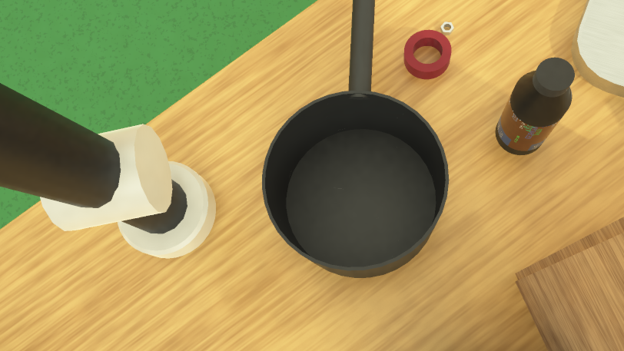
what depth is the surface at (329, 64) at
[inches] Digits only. 25.6
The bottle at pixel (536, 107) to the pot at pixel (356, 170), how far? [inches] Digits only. 7.7
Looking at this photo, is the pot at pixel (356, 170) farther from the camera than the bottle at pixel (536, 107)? yes
